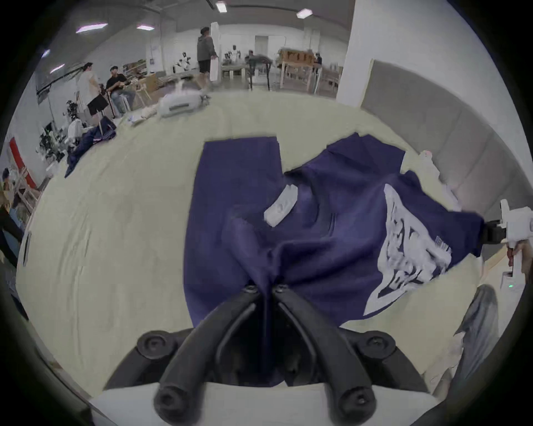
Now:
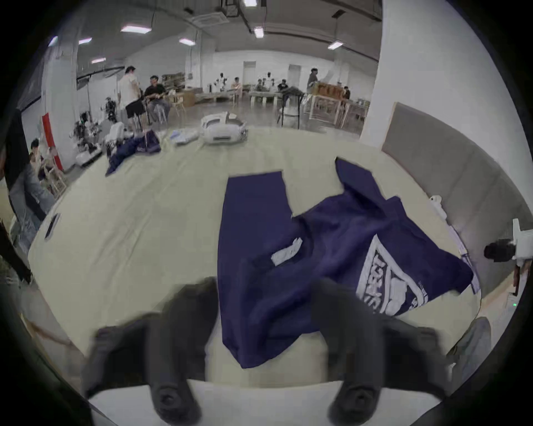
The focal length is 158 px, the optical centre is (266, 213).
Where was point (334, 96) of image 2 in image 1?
[305, 62]
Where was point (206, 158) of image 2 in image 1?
[163, 130]
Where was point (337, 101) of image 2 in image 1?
[308, 66]
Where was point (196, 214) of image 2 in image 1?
[146, 190]
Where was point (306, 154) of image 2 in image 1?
[276, 110]
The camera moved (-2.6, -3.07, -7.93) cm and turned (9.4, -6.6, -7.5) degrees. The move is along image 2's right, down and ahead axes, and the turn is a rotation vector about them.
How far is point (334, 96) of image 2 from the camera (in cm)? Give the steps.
Same point in image 1: (305, 62)
Lens distortion: too large to triangulate
Depth by eye ≈ 302.0 cm
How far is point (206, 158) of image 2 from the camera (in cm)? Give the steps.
Same point in image 1: (163, 130)
Lens distortion: too large to triangulate
Depth by eye ≈ 55.9 cm
